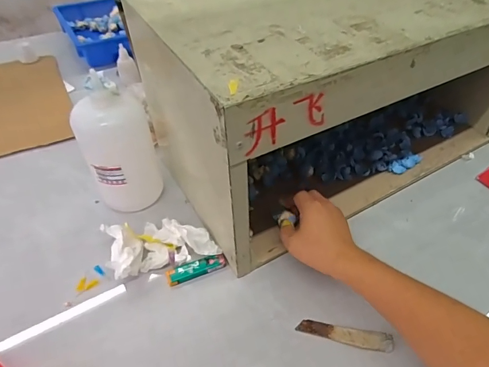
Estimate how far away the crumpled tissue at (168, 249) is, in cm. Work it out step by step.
Edges: (105, 267), (221, 252)
Actual size ≈ 16.6 cm
Size in pixels = sqrt((221 - 105)^2 + (267 - 252)^2) = 117 px
Focal length ≈ 380 px
Depth = focal length * actual size / size in pixels = 380 * 16.6 / 117 = 53.9 cm
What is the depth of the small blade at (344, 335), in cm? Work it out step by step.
Edges: (295, 327), (394, 344)
Actual size ≈ 12.5 cm
Size in pixels = sqrt((394 - 295)^2 + (344 - 327)^2) = 100 px
Depth = focal length * actual size / size in pixels = 380 * 12.5 / 100 = 47.5 cm
